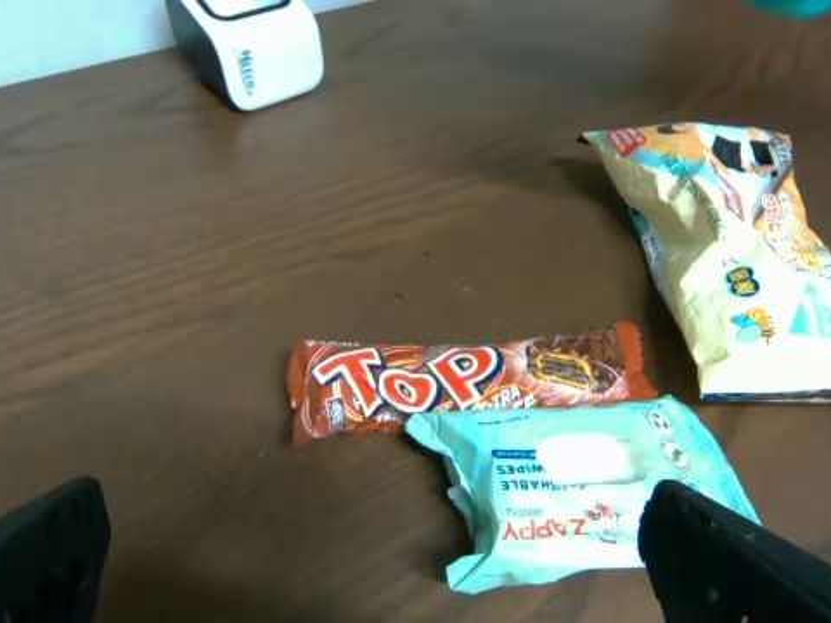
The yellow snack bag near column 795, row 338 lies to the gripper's right.
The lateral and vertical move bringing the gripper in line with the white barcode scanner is 8.9 centimeters left and 7.1 centimeters up.
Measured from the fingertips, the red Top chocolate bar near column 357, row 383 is 16.2 centimeters away.
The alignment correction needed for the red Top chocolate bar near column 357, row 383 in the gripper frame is 0.5 centimeters left and 7.0 centimeters down.
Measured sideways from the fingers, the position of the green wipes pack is 7.1 centimeters right.
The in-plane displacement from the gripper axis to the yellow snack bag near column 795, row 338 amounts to 18.6 centimeters right and 4.5 centimeters down.
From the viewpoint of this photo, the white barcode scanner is 41.2 centimeters away.
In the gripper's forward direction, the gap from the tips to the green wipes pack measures 9.2 centimeters.
